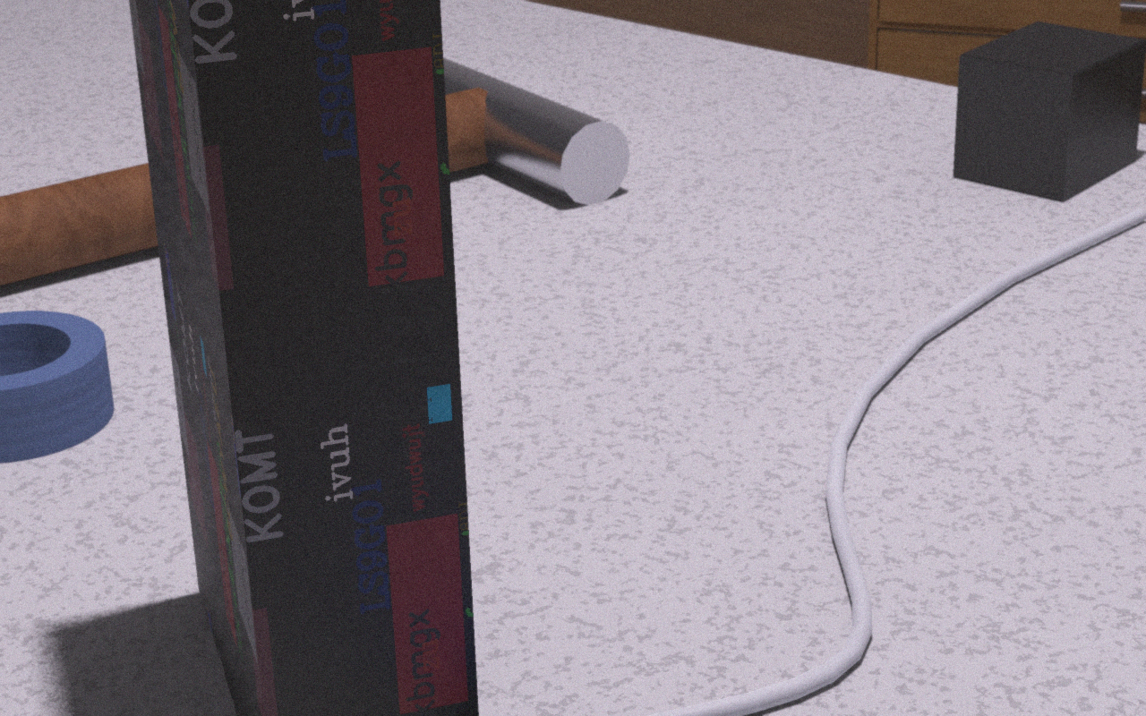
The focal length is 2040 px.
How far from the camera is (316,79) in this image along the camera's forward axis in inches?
11.65

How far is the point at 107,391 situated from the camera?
19.82 inches

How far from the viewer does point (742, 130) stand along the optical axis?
70.2 cm

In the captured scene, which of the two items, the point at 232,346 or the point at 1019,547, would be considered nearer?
the point at 232,346

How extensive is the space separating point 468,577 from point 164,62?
0.321ft

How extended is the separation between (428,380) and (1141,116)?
6.533 ft

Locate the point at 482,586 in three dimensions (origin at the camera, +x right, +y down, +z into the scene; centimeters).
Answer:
(-1.9, 4.8, 42.8)

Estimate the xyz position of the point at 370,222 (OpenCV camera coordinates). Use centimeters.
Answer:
(-3.1, -2.0, 30.7)

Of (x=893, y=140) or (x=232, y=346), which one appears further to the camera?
(x=893, y=140)

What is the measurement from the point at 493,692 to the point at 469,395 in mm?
134

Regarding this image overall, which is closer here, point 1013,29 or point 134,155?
point 134,155

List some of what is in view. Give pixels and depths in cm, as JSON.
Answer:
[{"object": "block", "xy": [1048, 109], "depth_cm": 62.0}]

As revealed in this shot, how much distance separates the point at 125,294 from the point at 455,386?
0.922ft

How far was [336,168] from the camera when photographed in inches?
11.90

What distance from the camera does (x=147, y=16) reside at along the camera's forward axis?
347 mm

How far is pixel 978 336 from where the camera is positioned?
1.766ft

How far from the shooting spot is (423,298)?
1.033ft

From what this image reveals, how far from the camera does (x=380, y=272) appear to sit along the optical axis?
0.311 meters
